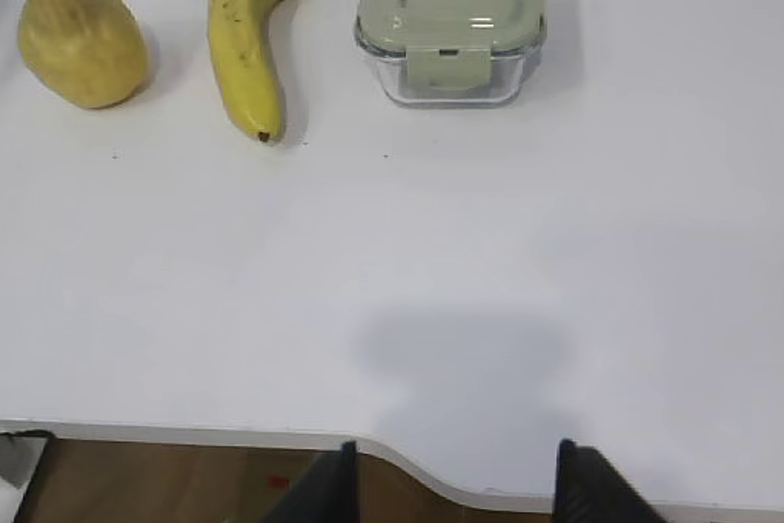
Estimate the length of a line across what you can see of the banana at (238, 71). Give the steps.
Real size ~ 3.4 cm
Endpoints: (214, 71), (276, 71)
Apparent size = 276 - 214 = 62 px
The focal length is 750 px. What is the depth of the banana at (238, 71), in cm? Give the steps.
Distance from the camera = focal length * real size / apparent size = 750 * 3.4 / 62 = 41.1 cm
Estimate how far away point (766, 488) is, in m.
0.322
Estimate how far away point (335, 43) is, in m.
0.497
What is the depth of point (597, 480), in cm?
10.4
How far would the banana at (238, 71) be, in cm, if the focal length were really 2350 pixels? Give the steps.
Distance from the camera = focal length * real size / apparent size = 2350 * 3.4 / 62 = 128.9 cm
